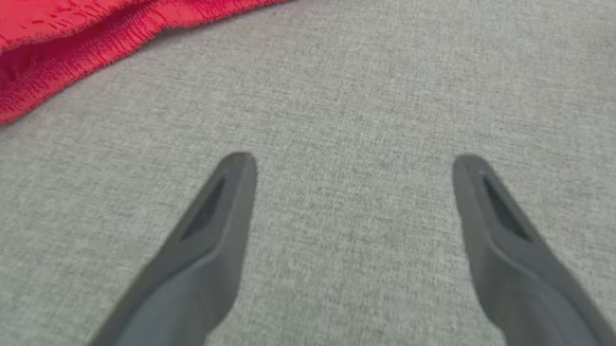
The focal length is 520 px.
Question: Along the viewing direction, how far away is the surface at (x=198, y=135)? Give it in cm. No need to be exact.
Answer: 20 centimetres.

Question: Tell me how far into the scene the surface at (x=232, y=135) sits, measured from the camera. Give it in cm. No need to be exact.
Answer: 19 centimetres.

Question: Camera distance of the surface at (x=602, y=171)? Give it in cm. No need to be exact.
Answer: 17 centimetres.

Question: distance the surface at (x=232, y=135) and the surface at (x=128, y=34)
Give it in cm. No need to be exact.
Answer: 7 centimetres.

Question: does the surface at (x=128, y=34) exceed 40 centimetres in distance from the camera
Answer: Nope.

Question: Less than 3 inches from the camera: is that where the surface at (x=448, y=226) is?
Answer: Nope.

